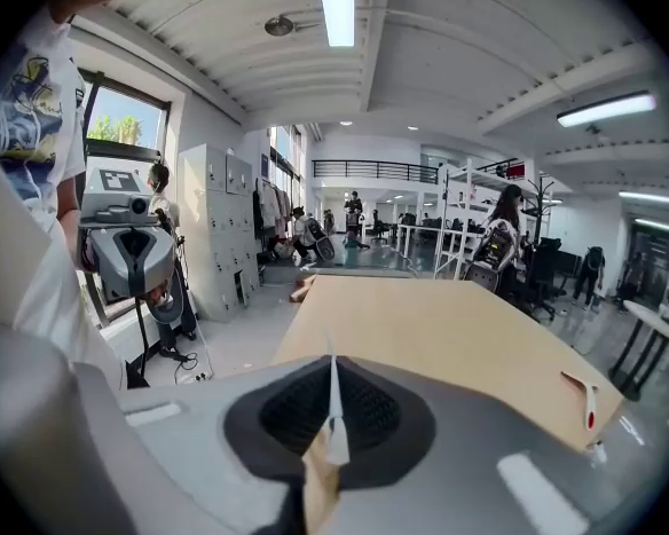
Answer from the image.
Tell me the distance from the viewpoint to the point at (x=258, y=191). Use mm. approx. 2524 millimetres
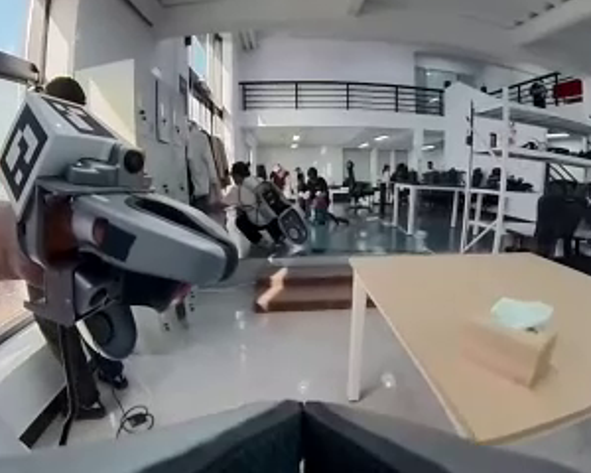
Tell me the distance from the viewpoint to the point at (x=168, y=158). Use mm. approx. 1966 millimetres
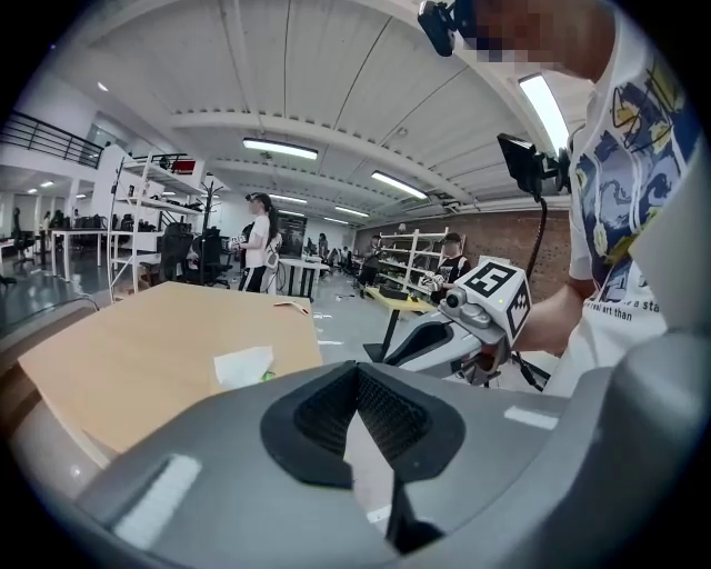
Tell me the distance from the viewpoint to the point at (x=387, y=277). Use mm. approx. 4606 millimetres
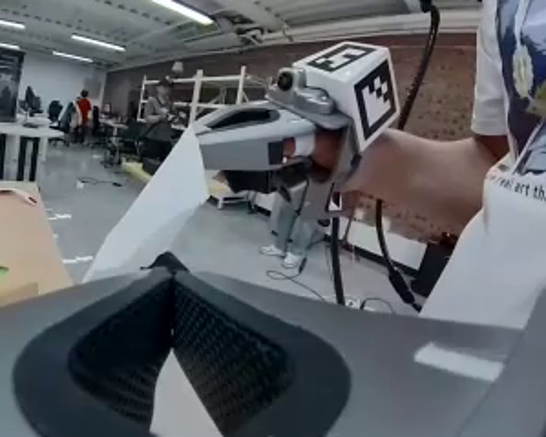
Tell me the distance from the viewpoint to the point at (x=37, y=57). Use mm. approx. 3021 millimetres
